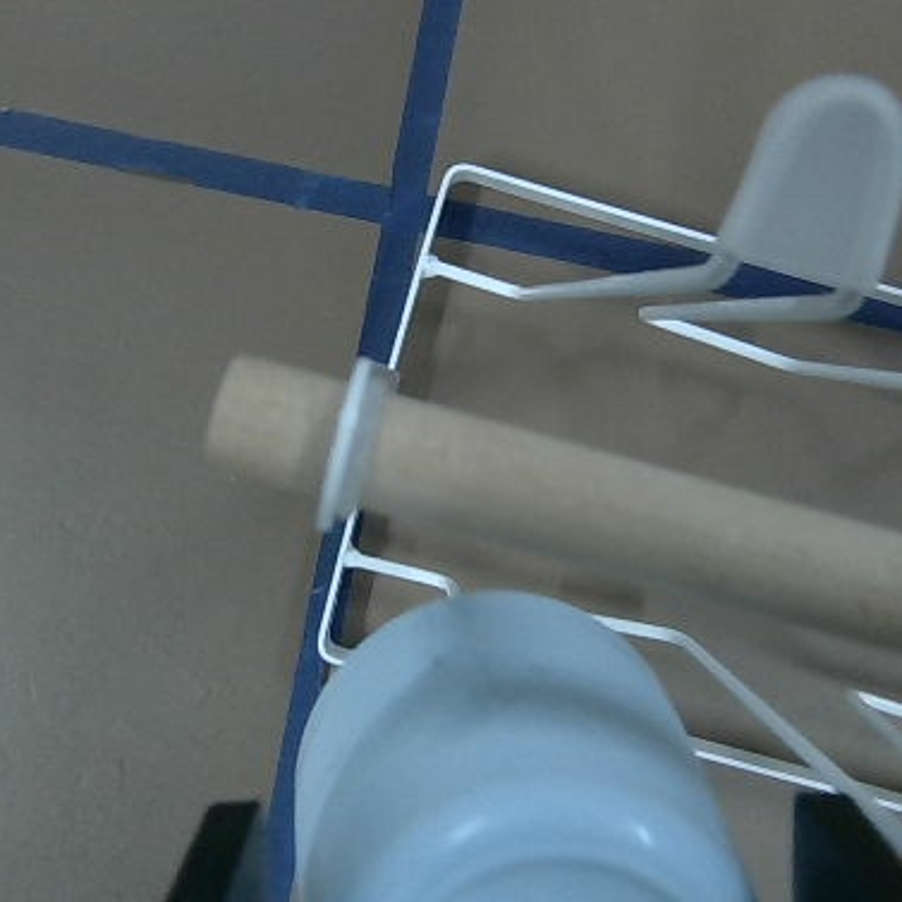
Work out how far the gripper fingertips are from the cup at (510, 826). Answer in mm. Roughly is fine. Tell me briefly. Measured from the fingertips, the cup at (510, 826) is 20 millimeters away.
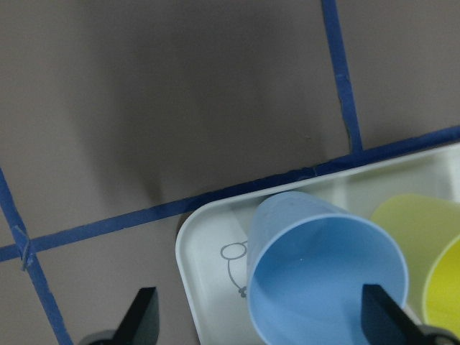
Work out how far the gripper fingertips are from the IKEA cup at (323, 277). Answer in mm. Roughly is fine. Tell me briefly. Measured from the fingertips, the IKEA cup at (323, 277) is 62 millimeters away.
